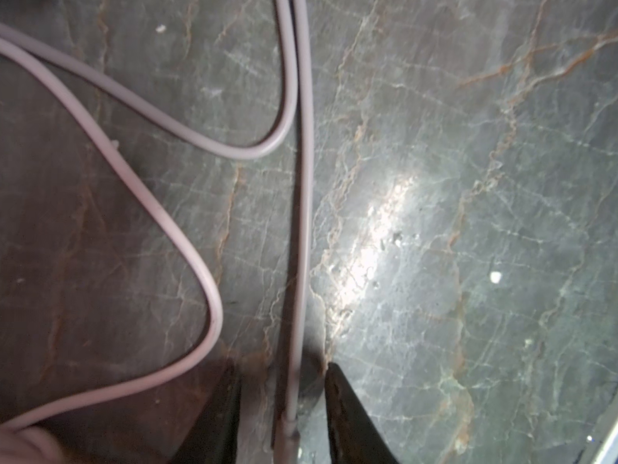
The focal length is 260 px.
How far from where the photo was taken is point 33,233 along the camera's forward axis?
7.8cm

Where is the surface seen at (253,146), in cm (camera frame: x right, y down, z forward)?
(-2.0, -2.8, 8.8)

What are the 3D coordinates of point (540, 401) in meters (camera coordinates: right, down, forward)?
(0.097, 0.067, 0.122)

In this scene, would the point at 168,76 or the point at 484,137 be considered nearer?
the point at 168,76

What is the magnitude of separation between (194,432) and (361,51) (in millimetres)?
120

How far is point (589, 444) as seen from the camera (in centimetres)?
12.9

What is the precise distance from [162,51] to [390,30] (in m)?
0.078

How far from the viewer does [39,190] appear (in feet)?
0.251

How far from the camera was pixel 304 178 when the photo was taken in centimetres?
9.3

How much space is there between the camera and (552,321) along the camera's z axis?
4.67 inches

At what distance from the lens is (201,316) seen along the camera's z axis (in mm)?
91

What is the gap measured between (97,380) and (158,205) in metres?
0.063

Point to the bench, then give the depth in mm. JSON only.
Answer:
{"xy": [477, 201], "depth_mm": 106}

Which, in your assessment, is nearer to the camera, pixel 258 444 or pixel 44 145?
pixel 44 145

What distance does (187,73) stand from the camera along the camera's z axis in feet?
0.269

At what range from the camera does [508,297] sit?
113mm

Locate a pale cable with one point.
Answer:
(303, 241)
